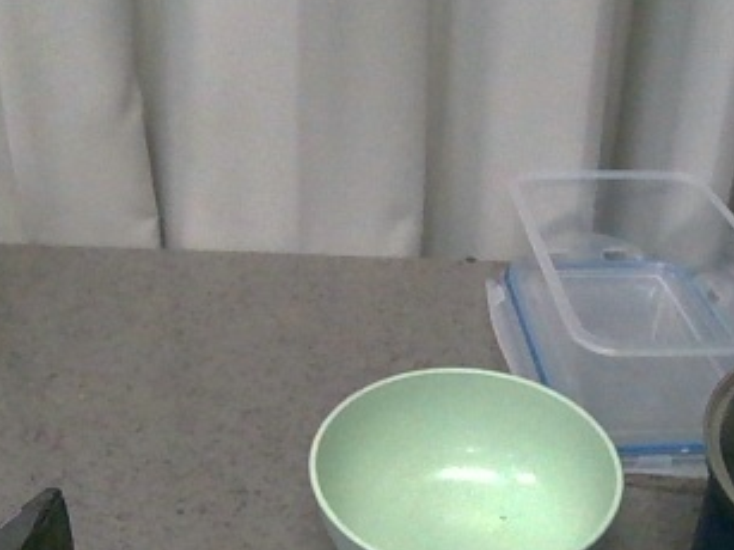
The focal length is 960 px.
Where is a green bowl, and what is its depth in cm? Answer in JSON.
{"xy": [465, 484], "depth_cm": 47.5}
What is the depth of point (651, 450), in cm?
49.2
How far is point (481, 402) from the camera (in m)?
0.477
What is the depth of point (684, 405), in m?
0.485
